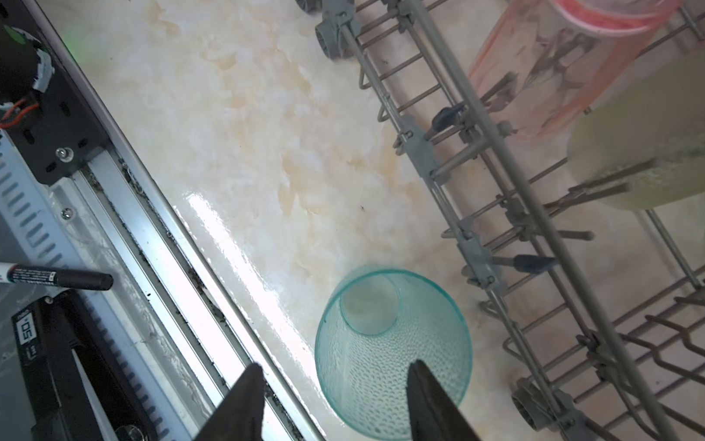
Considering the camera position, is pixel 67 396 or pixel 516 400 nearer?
pixel 67 396

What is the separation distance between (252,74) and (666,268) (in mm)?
406

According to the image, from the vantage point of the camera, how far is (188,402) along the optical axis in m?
0.251

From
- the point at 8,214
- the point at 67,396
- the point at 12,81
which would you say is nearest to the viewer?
the point at 67,396

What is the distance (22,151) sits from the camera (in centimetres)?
24.3

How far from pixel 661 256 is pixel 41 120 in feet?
1.861

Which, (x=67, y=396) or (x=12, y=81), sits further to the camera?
(x=12, y=81)

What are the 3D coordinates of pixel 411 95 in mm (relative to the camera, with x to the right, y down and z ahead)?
(54, -109, 273)

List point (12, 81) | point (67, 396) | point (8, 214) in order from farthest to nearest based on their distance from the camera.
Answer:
point (8, 214) → point (12, 81) → point (67, 396)

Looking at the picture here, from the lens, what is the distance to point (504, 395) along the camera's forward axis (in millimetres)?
265

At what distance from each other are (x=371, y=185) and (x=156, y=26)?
0.252 metres

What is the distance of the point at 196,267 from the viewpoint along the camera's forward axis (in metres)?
0.258

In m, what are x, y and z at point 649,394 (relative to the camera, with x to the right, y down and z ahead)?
(0.098, 0.054, 0.104)

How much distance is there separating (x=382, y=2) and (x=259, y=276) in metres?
0.251

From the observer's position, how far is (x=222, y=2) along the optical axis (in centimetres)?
26.8

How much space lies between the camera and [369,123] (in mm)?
270

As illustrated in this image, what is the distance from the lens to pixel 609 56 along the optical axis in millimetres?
156

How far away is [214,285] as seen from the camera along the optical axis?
0.847 ft

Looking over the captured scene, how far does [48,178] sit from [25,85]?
7.6 centimetres

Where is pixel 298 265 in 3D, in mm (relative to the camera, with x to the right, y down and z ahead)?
(-50, 38, 262)

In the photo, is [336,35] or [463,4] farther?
[463,4]

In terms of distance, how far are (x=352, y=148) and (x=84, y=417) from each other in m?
0.287

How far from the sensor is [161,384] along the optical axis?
0.250 m
